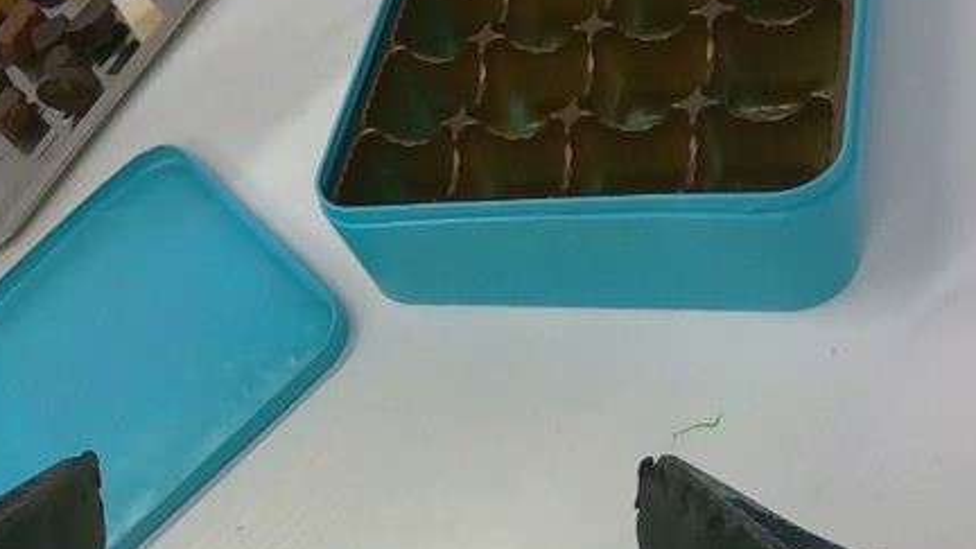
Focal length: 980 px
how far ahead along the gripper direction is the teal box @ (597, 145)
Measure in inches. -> 7.5 inches
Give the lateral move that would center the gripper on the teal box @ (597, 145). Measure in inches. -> right by 3.1 inches
